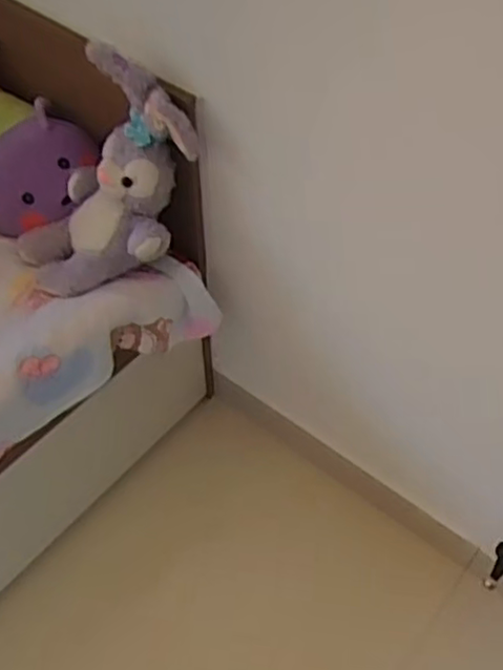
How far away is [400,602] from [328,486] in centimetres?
24.1

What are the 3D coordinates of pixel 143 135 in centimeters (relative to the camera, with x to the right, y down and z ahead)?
(-13.7, -25.3, 94.5)

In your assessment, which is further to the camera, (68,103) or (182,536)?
(182,536)

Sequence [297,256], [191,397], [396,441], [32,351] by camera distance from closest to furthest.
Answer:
[32,351] → [396,441] → [297,256] → [191,397]

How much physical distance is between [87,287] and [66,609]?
2.454 feet

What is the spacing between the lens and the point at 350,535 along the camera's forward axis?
1270 mm

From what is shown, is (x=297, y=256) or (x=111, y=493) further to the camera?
(x=111, y=493)

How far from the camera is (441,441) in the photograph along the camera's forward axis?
96.7 centimetres

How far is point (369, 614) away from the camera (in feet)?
4.122

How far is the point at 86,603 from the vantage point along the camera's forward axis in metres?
1.409

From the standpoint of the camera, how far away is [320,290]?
116.2 cm

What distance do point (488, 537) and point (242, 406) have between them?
19.57 inches

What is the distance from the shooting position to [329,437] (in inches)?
48.39

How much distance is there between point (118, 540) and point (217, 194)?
0.753 metres

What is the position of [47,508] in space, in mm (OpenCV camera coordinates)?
(-394, 338, 1391)

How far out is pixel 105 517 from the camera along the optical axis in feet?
4.676

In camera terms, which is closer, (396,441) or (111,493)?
(396,441)

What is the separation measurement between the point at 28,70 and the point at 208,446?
0.711 metres

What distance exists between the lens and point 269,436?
132.4 cm

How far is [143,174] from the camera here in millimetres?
968

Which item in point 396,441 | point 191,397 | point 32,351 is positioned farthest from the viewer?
point 191,397

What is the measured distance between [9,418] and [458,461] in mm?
603

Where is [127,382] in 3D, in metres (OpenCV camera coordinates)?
(-0.236, 0.093, 1.383)
